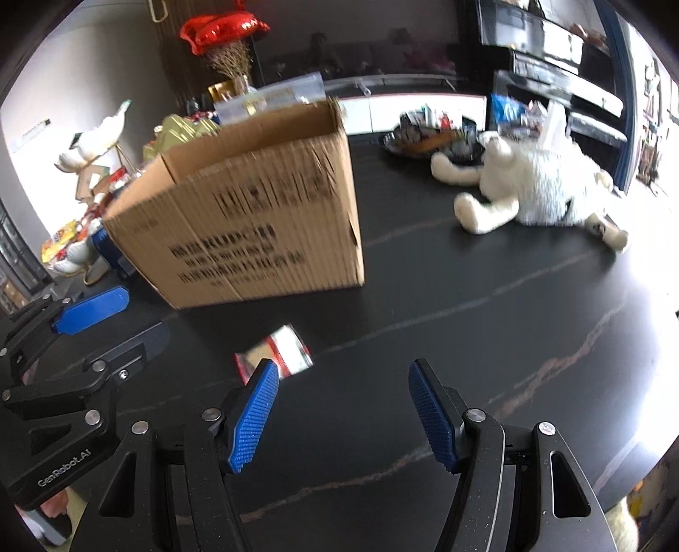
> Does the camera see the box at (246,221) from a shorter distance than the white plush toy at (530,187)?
Yes
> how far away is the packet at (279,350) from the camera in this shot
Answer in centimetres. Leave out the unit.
21.8
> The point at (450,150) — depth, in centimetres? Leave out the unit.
37.3
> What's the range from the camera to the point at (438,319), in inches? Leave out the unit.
8.8
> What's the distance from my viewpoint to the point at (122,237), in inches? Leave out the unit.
7.1
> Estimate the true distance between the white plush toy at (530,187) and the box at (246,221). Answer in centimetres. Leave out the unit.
31.7
